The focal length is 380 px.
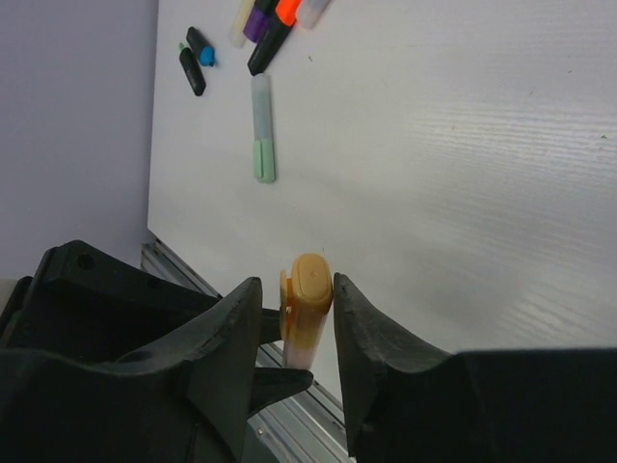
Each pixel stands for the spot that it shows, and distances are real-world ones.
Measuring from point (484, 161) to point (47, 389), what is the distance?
10.05 inches

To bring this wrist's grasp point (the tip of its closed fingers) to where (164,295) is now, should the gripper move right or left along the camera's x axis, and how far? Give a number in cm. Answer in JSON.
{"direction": "left", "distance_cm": 6.6}

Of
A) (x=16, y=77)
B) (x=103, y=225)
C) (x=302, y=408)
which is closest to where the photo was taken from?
(x=302, y=408)

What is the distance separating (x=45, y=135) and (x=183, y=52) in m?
0.247

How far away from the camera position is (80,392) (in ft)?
0.120

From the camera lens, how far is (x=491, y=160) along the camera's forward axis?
23.8 cm

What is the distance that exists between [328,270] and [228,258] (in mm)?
372

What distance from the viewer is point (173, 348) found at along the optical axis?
79 mm

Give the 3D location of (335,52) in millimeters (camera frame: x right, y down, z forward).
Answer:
(22, -164, 342)

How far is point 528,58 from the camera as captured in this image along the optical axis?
21.9 centimetres

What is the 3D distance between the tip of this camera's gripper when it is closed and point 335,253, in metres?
0.207

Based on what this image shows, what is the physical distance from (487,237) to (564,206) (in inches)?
1.86

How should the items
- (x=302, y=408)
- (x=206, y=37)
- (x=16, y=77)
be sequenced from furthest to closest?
(x=16, y=77)
(x=206, y=37)
(x=302, y=408)

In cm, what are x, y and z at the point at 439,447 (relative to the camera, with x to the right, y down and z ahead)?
(1.2, 2.0, 3.6)

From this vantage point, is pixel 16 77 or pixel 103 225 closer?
pixel 16 77

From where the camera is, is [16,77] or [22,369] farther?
[16,77]

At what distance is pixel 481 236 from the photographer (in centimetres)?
24.5

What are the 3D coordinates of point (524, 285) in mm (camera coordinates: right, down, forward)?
(128, 30, 225)

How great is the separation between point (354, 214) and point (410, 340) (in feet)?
0.832

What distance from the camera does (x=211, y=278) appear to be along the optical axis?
1.769ft

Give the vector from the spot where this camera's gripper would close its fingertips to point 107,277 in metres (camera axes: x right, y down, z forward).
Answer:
(-0.088, 0.001, 0.025)

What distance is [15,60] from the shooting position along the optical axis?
500 mm

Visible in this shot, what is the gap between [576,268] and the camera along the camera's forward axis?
0.670ft

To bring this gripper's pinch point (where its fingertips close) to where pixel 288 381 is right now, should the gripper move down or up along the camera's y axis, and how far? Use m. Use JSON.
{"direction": "down", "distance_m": 0.053}

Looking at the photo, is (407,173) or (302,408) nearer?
(407,173)

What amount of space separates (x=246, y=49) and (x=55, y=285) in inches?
13.32

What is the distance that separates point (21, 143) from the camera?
0.540 m
